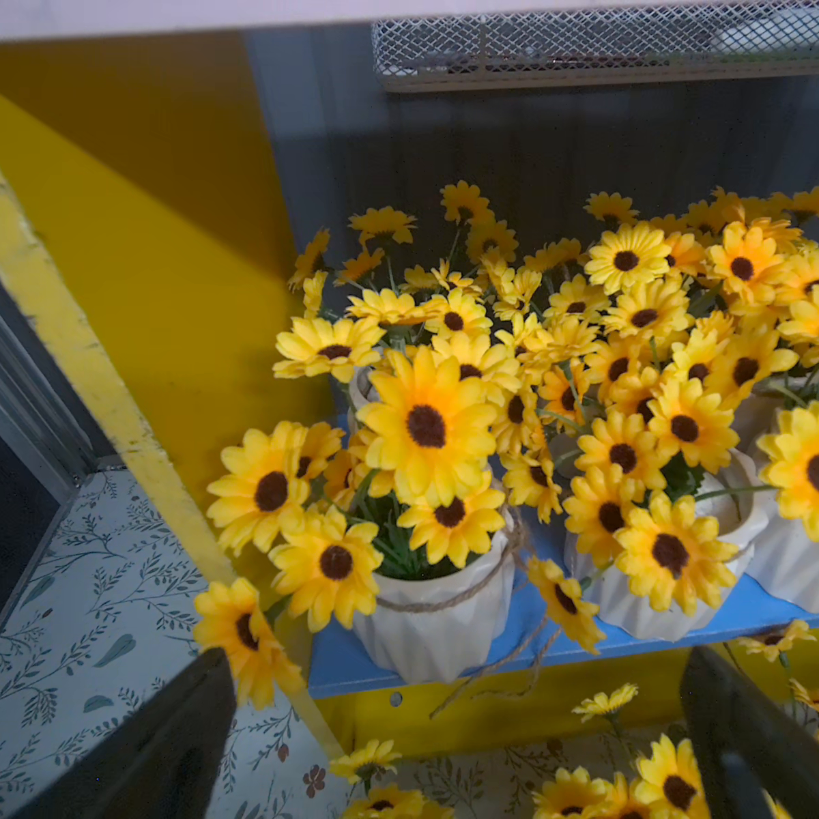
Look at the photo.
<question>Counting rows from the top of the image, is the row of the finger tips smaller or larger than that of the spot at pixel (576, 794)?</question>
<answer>The row number is smaller for the finger tips.</answer>
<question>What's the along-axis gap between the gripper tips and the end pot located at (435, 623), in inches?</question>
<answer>3 in or so.</answer>
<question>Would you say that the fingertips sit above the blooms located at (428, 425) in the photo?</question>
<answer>No.</answer>
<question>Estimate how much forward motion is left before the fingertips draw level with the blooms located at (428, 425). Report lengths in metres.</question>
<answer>Roughly 0.04 m ahead of the tips.</answer>
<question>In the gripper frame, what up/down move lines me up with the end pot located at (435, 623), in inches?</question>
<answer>Move the gripper 3 in down.</answer>
